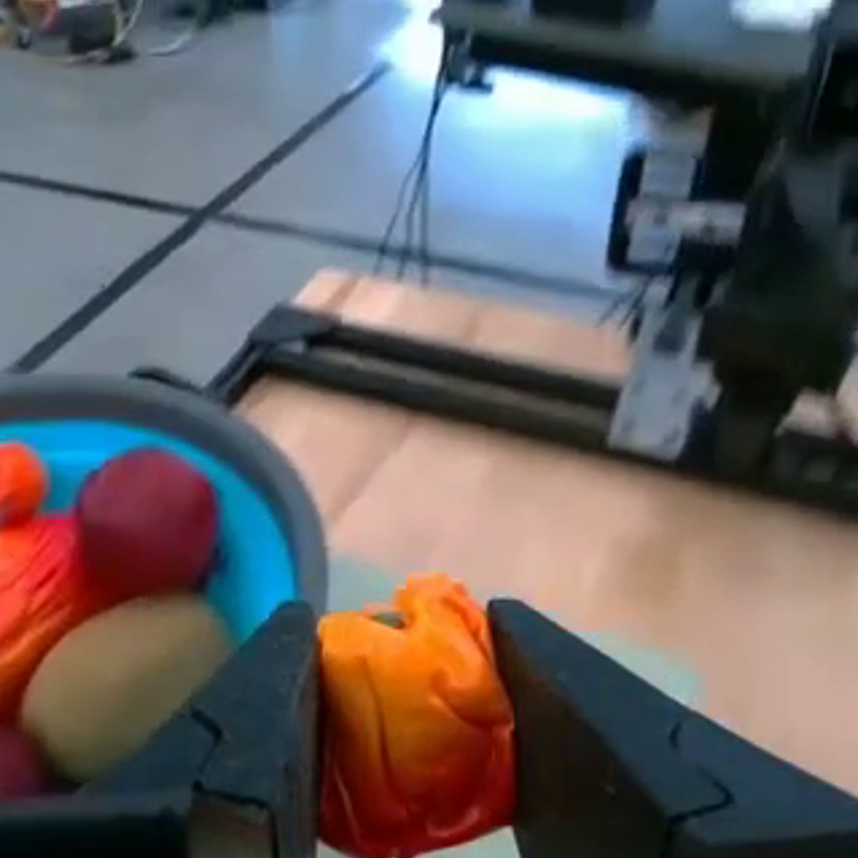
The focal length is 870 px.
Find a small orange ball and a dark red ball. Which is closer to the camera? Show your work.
Small orange ball: at (6, 482), depth ≈ 30.9 cm
Dark red ball: at (149, 501), depth ≈ 27.2 cm
Depths: 27.2 < 30.9
Answer: dark red ball
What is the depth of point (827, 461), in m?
0.602
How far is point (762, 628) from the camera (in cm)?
52.1
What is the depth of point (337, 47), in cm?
389.5
